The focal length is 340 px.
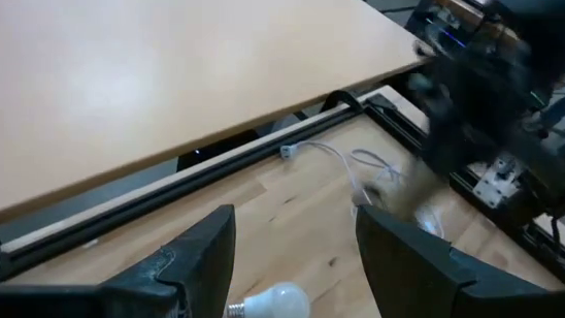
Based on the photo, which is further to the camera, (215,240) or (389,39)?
(389,39)

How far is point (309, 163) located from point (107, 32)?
50.8 cm

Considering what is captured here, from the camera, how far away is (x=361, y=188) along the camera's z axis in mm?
628

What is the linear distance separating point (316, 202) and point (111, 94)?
400 mm

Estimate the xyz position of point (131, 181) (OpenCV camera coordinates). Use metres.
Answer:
(-0.224, 0.033, 0.484)

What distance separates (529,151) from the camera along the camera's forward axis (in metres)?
0.30

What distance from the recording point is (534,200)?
638mm

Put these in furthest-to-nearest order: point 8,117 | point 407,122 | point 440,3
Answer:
point 440,3 > point 407,122 > point 8,117

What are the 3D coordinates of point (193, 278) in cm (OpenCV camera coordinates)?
(-1.7, 2.3, 6.2)

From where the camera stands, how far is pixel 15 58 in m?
0.55

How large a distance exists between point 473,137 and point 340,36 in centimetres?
82.3

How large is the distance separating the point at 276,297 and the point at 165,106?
15.30 inches

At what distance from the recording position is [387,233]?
84 mm

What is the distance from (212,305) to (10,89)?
609 mm

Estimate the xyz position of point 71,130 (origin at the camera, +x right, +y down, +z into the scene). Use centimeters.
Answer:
(-31.7, -4.3, 48.8)

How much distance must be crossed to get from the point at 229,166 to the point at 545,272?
62.4cm

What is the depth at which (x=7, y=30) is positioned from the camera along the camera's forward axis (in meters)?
0.59

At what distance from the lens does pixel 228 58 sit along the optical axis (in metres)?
0.77

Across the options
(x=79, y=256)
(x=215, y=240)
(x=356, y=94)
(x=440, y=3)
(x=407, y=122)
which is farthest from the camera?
(x=440, y=3)

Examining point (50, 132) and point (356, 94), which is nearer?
point (50, 132)

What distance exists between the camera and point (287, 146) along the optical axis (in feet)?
2.00

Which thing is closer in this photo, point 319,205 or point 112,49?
point 319,205

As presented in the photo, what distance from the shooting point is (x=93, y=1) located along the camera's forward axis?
75.4 centimetres
